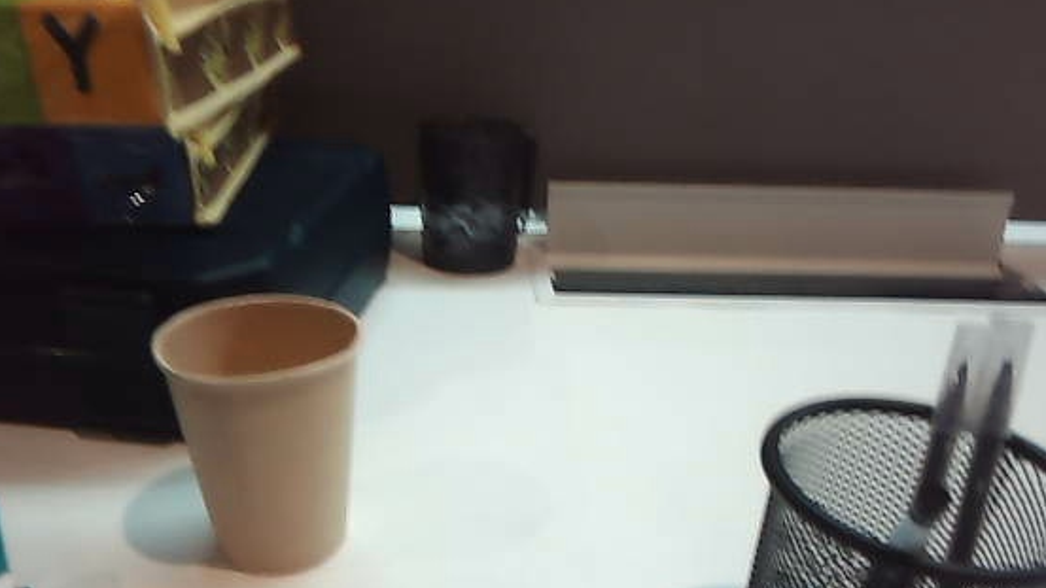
> Width across the plain beige cup seen at 229,350, please. Measure in centimetres.
6.0cm
> distance from camera to the plain beige cup seen at 229,350? Measure in centimetres.
35.0cm
> Along whichever side is longest, how long is the plain beige cup seen at 229,350? Measure in centimetres.
11.1cm
